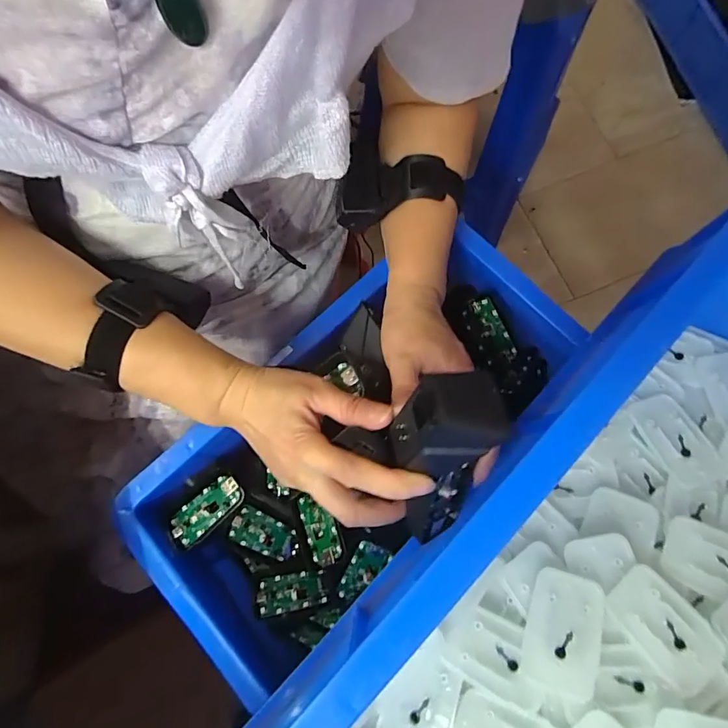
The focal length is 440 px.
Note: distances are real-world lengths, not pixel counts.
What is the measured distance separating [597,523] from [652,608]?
5.5cm

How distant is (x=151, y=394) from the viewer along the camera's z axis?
0.29 meters

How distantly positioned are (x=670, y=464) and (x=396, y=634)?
0.24m

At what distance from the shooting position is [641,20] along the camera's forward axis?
1.12 m

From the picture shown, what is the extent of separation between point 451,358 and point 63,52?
0.25 m

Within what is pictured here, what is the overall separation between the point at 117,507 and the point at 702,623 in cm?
41.3

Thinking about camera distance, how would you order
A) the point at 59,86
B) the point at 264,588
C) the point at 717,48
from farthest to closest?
the point at 717,48 → the point at 264,588 → the point at 59,86

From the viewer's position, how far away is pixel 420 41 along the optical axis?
267mm

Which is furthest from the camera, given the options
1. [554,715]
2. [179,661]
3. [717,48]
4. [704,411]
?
[717,48]

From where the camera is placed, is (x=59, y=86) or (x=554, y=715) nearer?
(x=59, y=86)

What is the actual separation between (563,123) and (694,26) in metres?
0.35

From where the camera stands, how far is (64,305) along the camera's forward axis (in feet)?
0.87

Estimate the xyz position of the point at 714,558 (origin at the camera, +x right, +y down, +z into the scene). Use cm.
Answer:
(22.9, 12.7, 28.6)

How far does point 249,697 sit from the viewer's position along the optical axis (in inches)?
12.57

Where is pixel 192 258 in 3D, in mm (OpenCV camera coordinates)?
(-131, -81, 335)

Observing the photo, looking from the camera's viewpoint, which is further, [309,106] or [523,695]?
[523,695]

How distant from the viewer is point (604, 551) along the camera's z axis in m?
0.29

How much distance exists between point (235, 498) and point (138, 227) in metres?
0.23

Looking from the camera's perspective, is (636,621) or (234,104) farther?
(636,621)

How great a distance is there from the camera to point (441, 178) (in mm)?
341

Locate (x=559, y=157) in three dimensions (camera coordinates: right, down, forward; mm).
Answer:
(489, -517, 1099)

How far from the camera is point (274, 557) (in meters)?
0.40

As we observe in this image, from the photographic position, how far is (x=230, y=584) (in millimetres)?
387
